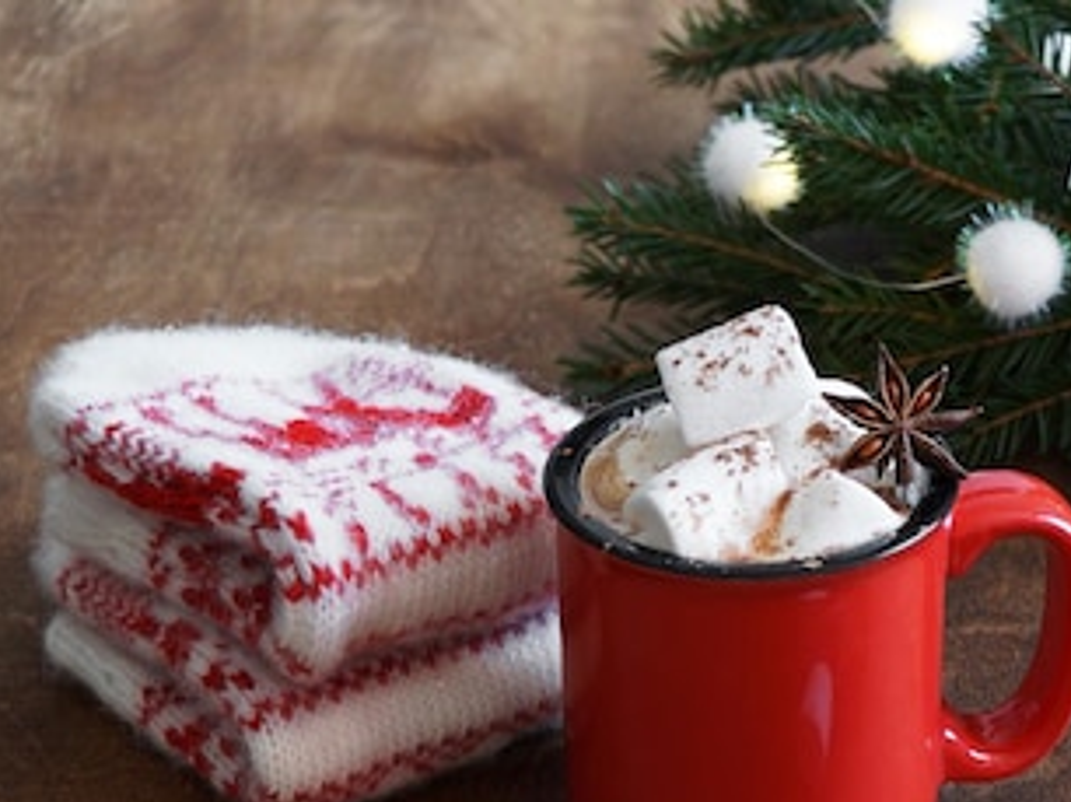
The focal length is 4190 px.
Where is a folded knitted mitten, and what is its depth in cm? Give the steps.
Location: (302, 481)
Edge pixels: (29, 418), (547, 530)
Size in the image = sqrt((547 - 29)**2 + (530 - 418)**2) = 530 px
Physical size ~ 12.0 cm
Distance = focal length * physical size / size in the image = 4190 * 12.0 / 530 = 94.9 cm
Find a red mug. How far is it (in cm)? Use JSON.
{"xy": [789, 695], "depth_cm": 88.7}
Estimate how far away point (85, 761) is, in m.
0.98
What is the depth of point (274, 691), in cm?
93.6
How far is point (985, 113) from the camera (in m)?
1.13
